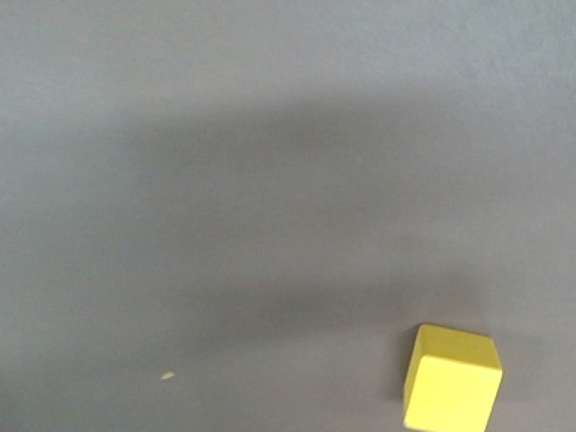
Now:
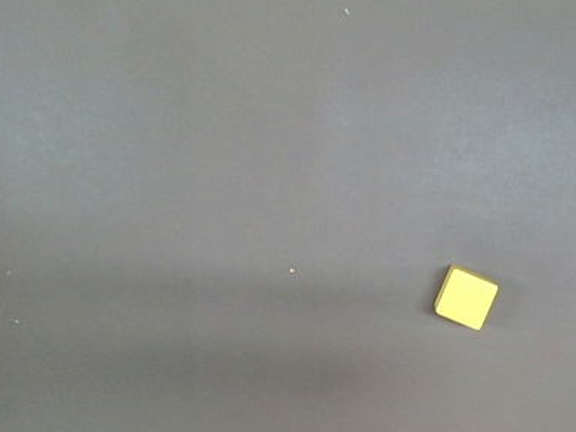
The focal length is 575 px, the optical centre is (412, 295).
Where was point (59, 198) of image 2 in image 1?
out of view
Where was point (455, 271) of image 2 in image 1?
[427, 351]
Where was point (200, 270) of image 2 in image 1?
[32, 394]
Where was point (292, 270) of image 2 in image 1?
[170, 372]
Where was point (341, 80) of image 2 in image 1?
[154, 44]
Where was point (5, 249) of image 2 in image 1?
out of view
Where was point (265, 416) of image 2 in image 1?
out of view
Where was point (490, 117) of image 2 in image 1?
[444, 62]
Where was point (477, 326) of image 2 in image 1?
out of view
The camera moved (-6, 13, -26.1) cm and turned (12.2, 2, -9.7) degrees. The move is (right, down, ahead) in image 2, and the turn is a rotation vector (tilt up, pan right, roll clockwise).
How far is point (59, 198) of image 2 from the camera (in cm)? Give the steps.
In image 1: out of view, so can't triangulate
Estimated depth ≈ 61.5 cm
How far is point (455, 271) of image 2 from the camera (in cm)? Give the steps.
In image 1: (427, 351)
Lens distortion: small
Corrected for the turn = (427, 351) rotated by (-12.2, -2, 9.7) degrees = (386, 479)
Disparity in y = 479 - 271 = 208 px
Pixels from centre = 479 - 295 = 184 px
Depth = (focal length * move down - pixels from centre * move ahead) / disparity = (575 * 13 - 184 * (-26.1)) / 208 = (7475 - (-4802.4)) / 208 = 12277.4 / 208 = 59.0 cm
